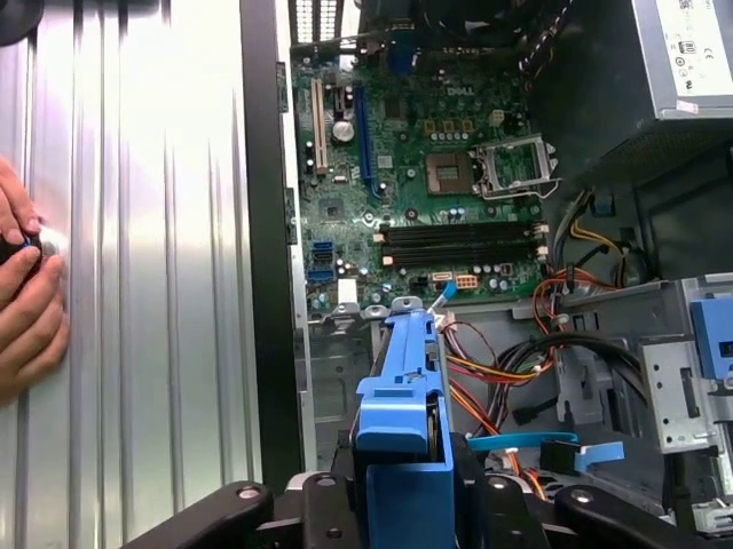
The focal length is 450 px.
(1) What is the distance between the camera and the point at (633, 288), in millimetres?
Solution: 303 millimetres.
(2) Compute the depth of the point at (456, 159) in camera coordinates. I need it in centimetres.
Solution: 42.0 centimetres.
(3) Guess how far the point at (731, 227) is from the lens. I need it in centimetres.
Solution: 34.2 centimetres.
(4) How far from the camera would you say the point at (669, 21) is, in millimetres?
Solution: 304 millimetres.
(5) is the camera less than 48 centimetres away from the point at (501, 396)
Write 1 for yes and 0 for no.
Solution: 1
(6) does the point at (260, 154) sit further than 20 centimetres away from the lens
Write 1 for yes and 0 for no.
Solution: 1
